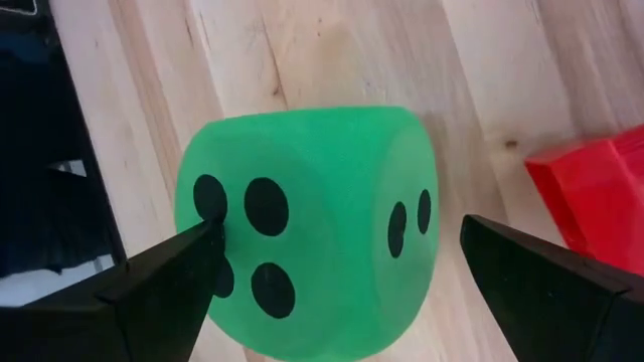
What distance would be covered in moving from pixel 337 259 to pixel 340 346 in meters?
0.027

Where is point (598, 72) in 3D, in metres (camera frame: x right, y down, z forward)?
(0.101, -0.039, 0.117)

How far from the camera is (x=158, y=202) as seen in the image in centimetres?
22.6

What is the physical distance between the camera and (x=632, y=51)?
0.370 feet

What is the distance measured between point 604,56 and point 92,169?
31.2 centimetres

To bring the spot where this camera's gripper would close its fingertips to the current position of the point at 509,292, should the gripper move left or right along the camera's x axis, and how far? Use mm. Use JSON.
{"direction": "right", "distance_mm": 39}

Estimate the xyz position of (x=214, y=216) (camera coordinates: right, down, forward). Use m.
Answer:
(-0.034, 0.012, 0.105)

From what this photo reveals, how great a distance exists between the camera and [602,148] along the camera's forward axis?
97 millimetres

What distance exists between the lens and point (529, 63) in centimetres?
12.5

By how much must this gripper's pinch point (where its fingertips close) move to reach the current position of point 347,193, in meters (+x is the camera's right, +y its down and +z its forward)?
(-0.003, -0.015, -0.022)

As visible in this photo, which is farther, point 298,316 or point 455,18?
point 455,18

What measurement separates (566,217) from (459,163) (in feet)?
0.147

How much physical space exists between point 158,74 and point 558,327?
0.754 feet

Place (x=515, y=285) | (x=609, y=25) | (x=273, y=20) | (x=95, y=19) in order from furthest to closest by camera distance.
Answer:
(x=95, y=19) → (x=273, y=20) → (x=609, y=25) → (x=515, y=285)

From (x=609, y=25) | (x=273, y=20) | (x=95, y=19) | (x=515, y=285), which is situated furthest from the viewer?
(x=95, y=19)

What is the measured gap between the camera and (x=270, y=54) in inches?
6.79

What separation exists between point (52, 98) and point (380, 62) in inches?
10.58

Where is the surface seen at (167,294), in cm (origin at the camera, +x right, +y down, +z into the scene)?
(-3.4, 2.5, 7.2)

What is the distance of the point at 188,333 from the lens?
82mm

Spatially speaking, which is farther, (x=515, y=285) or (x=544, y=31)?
(x=544, y=31)

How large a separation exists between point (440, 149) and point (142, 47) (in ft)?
0.639

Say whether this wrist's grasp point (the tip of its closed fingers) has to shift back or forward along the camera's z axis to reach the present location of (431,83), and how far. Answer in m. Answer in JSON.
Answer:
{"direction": "forward", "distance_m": 0.032}

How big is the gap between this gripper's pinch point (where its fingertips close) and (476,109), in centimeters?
7.7

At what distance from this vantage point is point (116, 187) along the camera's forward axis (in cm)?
24.3

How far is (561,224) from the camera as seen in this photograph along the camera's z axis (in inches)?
4.35

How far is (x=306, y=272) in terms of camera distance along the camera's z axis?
9.2cm

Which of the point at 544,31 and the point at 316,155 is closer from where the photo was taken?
the point at 316,155
